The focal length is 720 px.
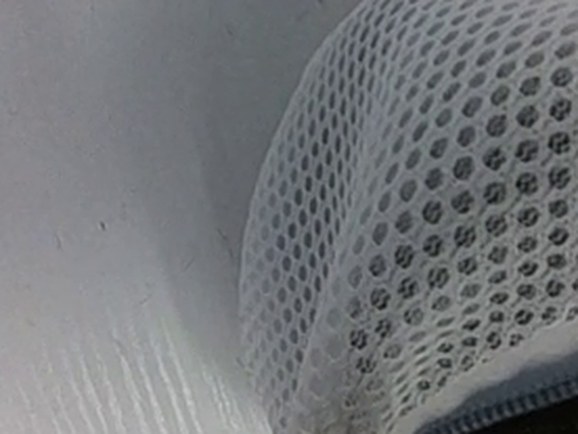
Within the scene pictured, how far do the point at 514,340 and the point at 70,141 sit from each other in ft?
0.40

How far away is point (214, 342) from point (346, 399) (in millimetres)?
92

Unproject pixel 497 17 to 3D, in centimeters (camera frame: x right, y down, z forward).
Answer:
(2.8, -2.6, 9.1)

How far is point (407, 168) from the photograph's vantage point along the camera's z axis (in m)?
0.09

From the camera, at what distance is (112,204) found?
170 mm

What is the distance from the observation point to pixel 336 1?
166 mm

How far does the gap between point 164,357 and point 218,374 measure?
1.4 cm

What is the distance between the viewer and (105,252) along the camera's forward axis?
172mm

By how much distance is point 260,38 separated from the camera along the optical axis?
0.17m

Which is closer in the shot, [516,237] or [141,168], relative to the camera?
[516,237]

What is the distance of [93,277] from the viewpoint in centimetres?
17.2

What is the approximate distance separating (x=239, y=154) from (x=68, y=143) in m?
0.04

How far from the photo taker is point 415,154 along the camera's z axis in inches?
3.59

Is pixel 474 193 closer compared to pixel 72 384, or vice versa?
pixel 474 193

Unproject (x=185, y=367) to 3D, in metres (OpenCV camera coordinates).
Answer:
(-0.027, 0.039, 0.180)

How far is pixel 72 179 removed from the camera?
167mm

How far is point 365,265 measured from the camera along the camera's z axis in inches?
3.72

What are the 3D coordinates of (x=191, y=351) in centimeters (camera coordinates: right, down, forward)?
(-2.5, 3.4, 18.0)

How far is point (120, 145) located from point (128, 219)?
0.058 feet
